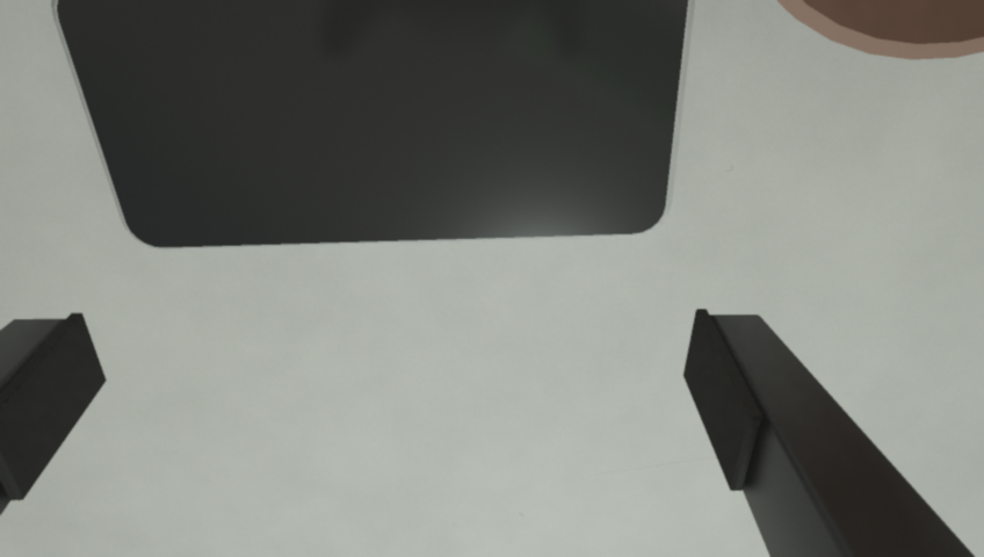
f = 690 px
Question: Is the phone sitting left or right of the fingertips? Use a full sentence.
Answer: To line up with the phone, the gripper must shift left.

Question: What's the left-right, up-down, front-back correction to get the jaws on the surface at <118, 7>? (in inches) Use a full sentence.
Answer: The end effector reaches the surface at <118, 7> with its fingertips after moving 2.6 inches left, 1.0 inches up and 3.6 inches forward.

Question: Is the surface at <649, 187> on the left or right of the gripper as seen in the photo? Use a full sentence.
Answer: Aligning the TCP with the surface at <649, 187> requires a shift to the right.

